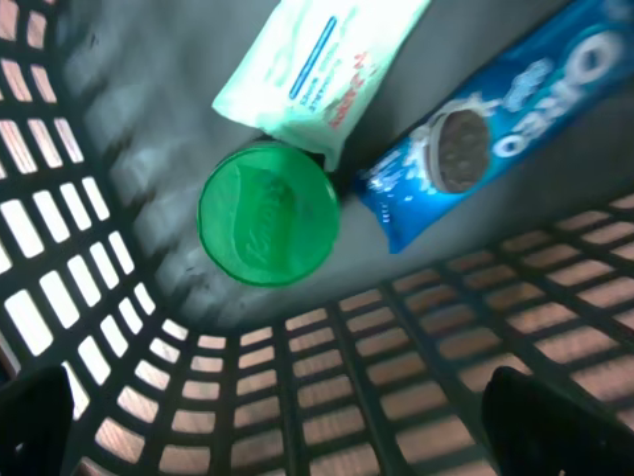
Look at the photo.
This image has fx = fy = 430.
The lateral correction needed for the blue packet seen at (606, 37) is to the right.
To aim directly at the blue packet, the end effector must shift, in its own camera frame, up.
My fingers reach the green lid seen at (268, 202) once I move 0.2 centimeters to the left, 0.1 centimeters up and 11.0 centimeters forward.
